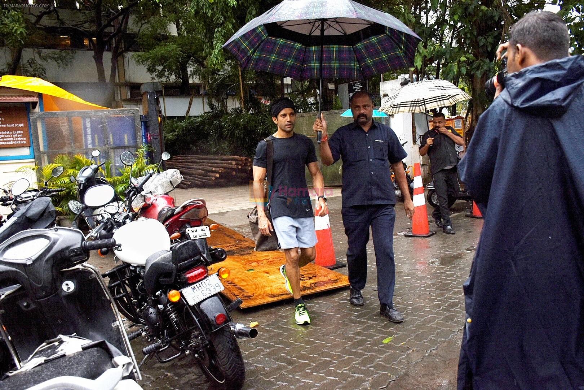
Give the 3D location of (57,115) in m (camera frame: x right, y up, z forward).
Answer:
(-4.11, 1.39, 8.77)

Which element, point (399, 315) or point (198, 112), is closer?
point (399, 315)

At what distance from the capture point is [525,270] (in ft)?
6.26

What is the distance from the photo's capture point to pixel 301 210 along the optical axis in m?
4.56

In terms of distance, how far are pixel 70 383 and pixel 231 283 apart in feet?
12.1

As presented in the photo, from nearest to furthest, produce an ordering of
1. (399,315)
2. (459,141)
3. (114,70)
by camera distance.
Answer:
(399,315)
(459,141)
(114,70)

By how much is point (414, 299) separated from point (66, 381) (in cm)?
391

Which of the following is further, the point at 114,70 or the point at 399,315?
the point at 114,70

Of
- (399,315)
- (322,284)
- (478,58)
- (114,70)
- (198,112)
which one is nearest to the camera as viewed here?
(399,315)

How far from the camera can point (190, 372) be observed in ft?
12.5

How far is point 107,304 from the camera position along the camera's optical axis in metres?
3.18

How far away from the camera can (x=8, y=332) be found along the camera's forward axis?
290 centimetres

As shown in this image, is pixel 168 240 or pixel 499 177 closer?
pixel 499 177

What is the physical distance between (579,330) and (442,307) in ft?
9.88

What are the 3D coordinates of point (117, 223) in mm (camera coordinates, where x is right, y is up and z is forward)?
(-1359, -221, 3908)

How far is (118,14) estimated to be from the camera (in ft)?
74.5

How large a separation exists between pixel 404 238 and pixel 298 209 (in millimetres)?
3725

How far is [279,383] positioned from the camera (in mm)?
3531

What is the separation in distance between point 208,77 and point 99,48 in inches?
292

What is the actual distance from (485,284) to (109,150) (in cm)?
834

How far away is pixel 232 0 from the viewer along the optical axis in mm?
12289

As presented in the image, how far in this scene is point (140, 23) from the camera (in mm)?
26328

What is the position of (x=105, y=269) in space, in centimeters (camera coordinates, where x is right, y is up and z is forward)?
(-250, -100, 672)
